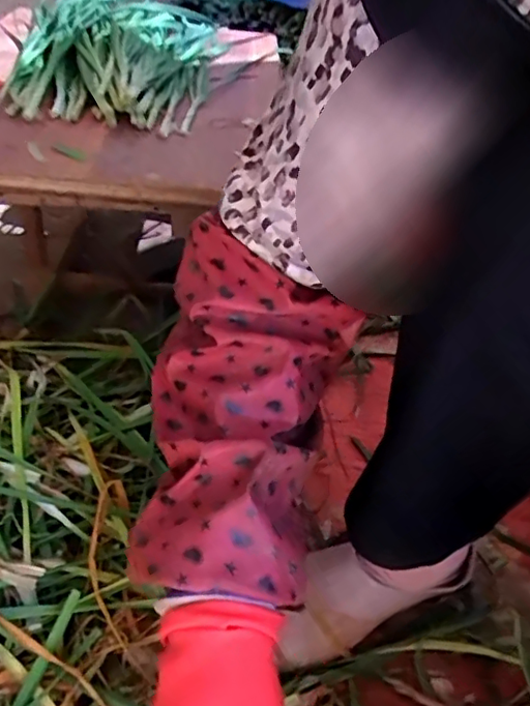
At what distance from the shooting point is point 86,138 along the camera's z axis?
54.5 cm

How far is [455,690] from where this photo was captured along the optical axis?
1.561 feet

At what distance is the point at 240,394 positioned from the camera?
330 millimetres

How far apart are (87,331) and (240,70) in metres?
0.359

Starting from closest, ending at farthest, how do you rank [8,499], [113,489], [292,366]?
[292,366] < [8,499] < [113,489]

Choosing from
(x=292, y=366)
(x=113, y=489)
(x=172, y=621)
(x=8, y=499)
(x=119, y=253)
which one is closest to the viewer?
(x=172, y=621)

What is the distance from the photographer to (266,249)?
0.337 m

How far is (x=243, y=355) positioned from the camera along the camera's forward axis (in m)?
0.338

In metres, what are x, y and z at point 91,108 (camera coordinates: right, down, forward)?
(-0.167, -0.235, 0.585)

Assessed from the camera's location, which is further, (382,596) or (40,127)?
(40,127)

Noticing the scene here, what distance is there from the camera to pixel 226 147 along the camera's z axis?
1.913 ft

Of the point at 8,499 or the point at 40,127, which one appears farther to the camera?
the point at 40,127

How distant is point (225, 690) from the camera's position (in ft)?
0.858

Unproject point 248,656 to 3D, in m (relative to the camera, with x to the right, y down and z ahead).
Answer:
(-0.008, 0.141, 0.272)

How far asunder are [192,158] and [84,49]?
0.184 m

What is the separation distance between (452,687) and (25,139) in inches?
22.98

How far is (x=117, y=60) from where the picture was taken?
1.978 ft

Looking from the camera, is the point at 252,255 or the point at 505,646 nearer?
the point at 252,255

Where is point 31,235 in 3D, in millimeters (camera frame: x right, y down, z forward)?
(-363, -182, 930)

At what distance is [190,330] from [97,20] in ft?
1.537

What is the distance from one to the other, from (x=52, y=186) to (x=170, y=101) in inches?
7.16

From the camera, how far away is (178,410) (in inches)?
13.97

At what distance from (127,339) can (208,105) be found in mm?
264
